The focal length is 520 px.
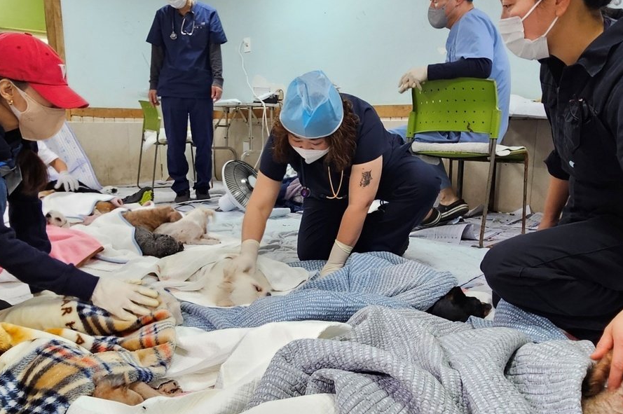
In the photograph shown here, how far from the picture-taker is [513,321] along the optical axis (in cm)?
121

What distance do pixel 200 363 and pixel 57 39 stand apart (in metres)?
4.67

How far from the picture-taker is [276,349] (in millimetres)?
977

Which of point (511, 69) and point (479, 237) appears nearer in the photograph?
point (479, 237)

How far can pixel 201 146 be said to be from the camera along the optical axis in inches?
155

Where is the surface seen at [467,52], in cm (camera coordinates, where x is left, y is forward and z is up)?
(-75, 262, 75)

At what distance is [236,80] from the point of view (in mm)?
5517

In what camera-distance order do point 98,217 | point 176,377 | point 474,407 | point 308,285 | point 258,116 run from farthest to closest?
1. point 258,116
2. point 98,217
3. point 308,285
4. point 176,377
5. point 474,407

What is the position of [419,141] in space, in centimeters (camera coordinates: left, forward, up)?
(-54, 271, 33)

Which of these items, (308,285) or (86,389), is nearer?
(86,389)

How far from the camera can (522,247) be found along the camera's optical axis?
1183 millimetres

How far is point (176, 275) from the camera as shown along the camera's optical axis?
1.69 m

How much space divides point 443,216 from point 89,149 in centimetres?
349

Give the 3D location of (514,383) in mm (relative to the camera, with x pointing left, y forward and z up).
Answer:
(-290, 780, -256)

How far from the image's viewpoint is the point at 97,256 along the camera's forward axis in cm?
192

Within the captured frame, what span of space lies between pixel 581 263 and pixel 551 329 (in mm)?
157

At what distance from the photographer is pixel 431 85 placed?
2.46m

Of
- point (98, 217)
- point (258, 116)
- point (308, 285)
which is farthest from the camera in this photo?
point (258, 116)

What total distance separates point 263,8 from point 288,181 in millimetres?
2459

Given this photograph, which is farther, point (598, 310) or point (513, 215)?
point (513, 215)

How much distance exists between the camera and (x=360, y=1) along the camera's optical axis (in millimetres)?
4293

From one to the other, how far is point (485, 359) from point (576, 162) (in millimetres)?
560

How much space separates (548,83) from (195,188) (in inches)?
120
